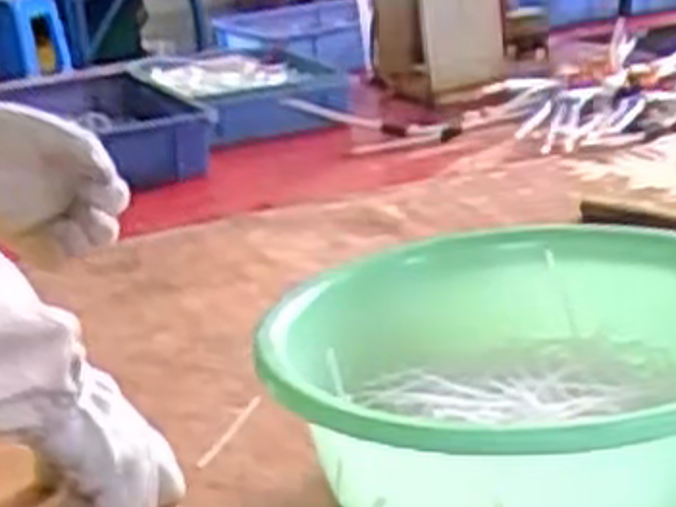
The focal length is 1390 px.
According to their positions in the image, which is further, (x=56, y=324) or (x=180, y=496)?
(x=180, y=496)

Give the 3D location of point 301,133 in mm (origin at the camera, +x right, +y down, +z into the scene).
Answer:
(-46, -152, 1777)

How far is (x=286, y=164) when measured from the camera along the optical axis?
5.881 ft

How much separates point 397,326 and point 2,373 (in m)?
0.271

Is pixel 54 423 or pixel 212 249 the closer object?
pixel 54 423

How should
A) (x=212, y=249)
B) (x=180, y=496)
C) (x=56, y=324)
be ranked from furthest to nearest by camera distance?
1. (x=212, y=249)
2. (x=180, y=496)
3. (x=56, y=324)

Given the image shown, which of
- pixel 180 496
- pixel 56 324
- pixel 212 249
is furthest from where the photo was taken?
pixel 212 249

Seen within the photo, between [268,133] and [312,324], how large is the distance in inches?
36.21

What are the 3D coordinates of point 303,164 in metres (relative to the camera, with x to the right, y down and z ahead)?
(-0.043, -0.113, 1.778)

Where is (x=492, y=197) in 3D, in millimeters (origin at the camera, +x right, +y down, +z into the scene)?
(158, -57, 1415)

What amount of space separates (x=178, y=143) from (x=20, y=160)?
0.715 metres

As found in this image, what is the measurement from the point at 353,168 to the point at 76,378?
37.47 inches

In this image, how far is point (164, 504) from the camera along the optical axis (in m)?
0.843

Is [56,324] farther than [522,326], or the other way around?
[522,326]

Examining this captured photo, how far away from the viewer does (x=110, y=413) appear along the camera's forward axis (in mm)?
817

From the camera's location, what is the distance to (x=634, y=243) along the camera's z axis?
2.889 feet

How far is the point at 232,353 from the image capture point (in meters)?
1.083

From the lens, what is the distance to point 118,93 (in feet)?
6.332

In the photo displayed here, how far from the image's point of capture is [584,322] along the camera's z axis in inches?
35.32

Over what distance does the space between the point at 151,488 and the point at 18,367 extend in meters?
0.146

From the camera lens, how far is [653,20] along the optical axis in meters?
2.583

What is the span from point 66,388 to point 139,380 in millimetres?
274

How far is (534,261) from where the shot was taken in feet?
2.945
